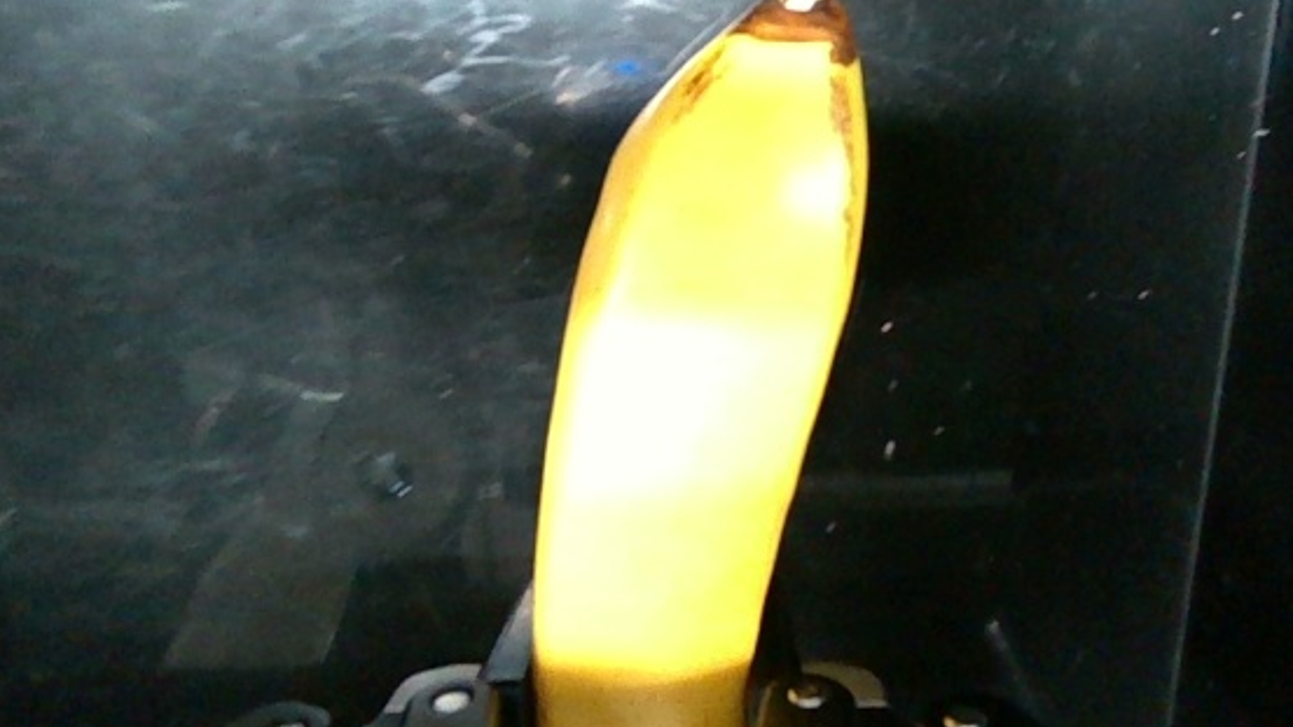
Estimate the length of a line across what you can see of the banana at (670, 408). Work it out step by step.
True size ~ 3.2 cm
Endpoints: (557, 382), (805, 440)
Size in the image = sqrt((805 - 557)**2 + (440 - 382)**2) = 255 px
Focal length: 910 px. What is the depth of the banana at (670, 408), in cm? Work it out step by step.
Distance from the camera = focal length * true size / size in the image = 910 * 3.2 / 255 = 11.4 cm
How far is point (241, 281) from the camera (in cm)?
14.7
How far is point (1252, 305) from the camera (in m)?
0.15
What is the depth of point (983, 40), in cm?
14.3
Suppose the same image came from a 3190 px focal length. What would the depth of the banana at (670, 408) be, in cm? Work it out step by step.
Distance from the camera = focal length * true size / size in the image = 3190 * 3.2 / 255 = 40.0 cm
